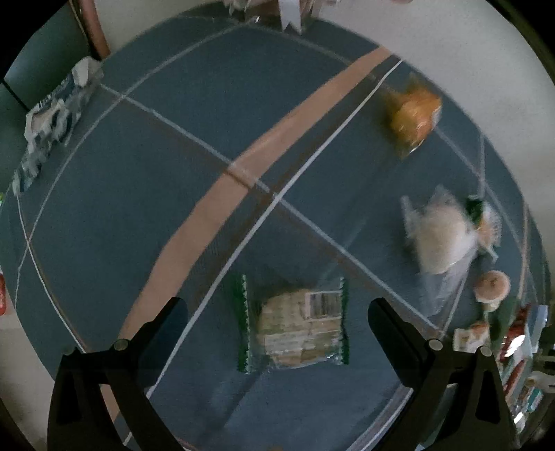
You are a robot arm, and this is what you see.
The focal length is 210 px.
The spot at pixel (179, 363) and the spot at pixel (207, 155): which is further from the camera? The spot at pixel (207, 155), I'd say.
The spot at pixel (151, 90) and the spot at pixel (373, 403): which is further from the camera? The spot at pixel (151, 90), I'd say.
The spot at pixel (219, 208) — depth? About 0.148 m.
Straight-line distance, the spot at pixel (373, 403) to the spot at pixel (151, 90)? 0.385 m
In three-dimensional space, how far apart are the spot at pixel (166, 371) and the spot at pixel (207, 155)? I'd say 0.172 m.
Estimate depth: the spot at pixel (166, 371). It's 0.122 m away.
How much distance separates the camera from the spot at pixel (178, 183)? Estimated at 0.148 m.
